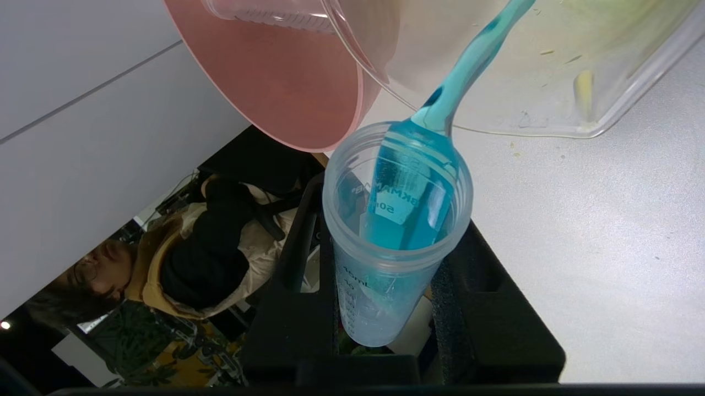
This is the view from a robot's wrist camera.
Okay, pixel (98, 348) versus pixel (100, 173): which one's closer to the camera?
=> pixel (100, 173)
Depth of pixel (161, 112) from the viewer? Answer in cm.
=> 42.9
how far away is pixel (57, 227) from pixel (100, 173)
Answer in cm.
=> 8.8
please estimate depth for pixel (128, 95)
Answer in cm.
=> 36.0
Work out whether pixel (57, 227) or pixel (182, 352) is the more distant one.
=> pixel (182, 352)
